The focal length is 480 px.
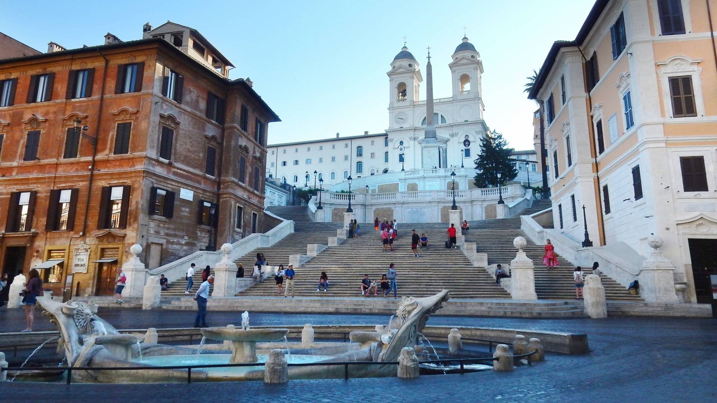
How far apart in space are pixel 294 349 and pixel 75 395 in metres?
4.44

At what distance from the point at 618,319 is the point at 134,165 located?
80.2 ft

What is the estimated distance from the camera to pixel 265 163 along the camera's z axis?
38.8 m

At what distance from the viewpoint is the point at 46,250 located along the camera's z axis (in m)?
27.0

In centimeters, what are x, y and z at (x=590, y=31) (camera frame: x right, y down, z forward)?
(1213, -892, 2534)

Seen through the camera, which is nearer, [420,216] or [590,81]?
[590,81]

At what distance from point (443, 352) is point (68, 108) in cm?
2860

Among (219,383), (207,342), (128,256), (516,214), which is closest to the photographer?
(219,383)

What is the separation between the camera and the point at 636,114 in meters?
20.6

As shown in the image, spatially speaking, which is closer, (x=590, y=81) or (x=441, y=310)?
(x=441, y=310)

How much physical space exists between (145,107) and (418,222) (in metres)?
22.0

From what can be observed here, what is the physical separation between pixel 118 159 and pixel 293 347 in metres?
22.1

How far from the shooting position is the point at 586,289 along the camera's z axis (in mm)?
15430

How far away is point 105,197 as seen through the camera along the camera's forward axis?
27000mm

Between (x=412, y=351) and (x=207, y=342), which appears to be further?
(x=207, y=342)

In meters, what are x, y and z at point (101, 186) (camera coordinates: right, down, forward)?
(-14.47, -0.83, 27.30)

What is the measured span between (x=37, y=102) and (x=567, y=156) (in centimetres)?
3234

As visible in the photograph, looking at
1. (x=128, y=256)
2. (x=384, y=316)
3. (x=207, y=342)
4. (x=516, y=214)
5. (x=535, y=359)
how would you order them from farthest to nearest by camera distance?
(x=516, y=214)
(x=128, y=256)
(x=384, y=316)
(x=207, y=342)
(x=535, y=359)

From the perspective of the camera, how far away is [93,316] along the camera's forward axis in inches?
314

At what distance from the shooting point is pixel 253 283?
2358cm

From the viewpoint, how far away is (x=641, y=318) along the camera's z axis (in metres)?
15.3

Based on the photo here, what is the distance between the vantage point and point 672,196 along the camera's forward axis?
1903cm

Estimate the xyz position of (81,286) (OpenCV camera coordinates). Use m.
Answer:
(-14.71, 4.51, 25.72)
